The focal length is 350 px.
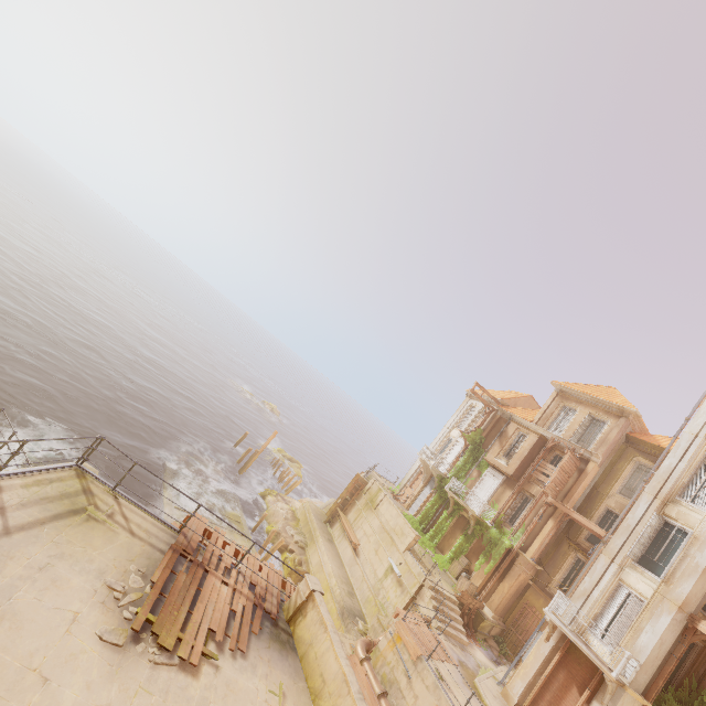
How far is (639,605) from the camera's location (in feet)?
52.5

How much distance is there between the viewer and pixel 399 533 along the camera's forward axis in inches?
971

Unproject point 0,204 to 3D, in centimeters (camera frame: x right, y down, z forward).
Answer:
(-6796, -2861, 6806)

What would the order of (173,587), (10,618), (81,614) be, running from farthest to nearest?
(173,587) → (81,614) → (10,618)

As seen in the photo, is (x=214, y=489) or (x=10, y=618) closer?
(x=10, y=618)

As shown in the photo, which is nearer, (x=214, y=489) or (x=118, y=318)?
(x=214, y=489)

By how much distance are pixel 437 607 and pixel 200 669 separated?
16.4 metres

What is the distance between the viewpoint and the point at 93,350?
127 feet

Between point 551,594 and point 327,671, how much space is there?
20923 mm

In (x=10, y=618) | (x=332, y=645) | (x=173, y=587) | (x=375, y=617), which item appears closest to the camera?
(x=10, y=618)

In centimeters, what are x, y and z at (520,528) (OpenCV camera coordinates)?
(1169, 1231, 2469)

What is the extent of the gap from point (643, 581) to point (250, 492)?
3074 centimetres

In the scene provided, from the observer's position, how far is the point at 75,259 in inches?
2842

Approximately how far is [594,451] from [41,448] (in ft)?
113

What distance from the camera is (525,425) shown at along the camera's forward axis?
28.9m

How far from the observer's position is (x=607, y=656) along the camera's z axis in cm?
1460

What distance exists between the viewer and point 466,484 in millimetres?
29406

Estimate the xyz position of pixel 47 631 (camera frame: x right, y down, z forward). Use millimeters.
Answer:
(-5167, 4719, 5980)

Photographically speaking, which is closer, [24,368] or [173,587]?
[173,587]

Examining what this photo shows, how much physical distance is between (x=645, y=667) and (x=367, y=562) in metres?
15.3

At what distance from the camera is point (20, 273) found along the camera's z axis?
144 ft

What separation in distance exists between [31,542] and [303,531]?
25347mm

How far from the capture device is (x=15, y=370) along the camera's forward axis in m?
25.9
